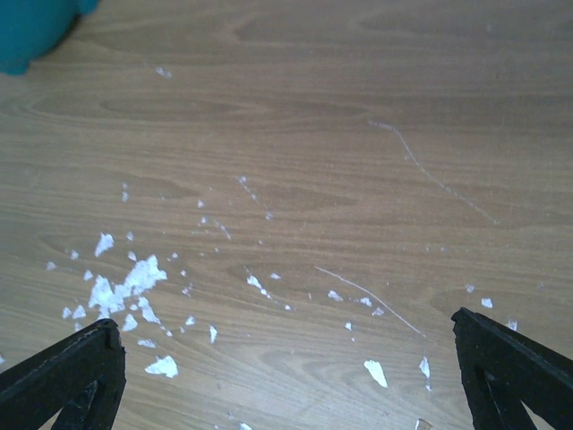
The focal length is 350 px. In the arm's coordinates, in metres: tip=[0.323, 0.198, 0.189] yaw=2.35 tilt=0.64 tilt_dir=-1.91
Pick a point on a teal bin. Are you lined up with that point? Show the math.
Teal bin: at (32, 24)
Going straight down, the gripper lands at: (364, 284)
Gap right in the picture ≈ -0.302 m
Gap up in the picture ≈ 0.248 m
Picture right, in the arm's axes = (cos(yaw), sin(yaw)) = (cos(2.35), sin(2.35)) = (-0.703, 0.711)
Picture up, in the arm's axes = (-sin(yaw), cos(yaw)) = (-0.711, -0.703)
Move = gap right × picture right + gap up × picture up = -0.302 × (-0.703, 0.711) + 0.248 × (-0.711, -0.703) = (0.036, -0.389) m
New position = tip + move = (0.323, 0.198) + (0.036, -0.389) = (0.359, -0.191) m
Distance to move = √(0.036² + (-0.389)²) = 0.391 m
Lined up (within 0.02 m)? 0.391 ≥ 0.02, so no
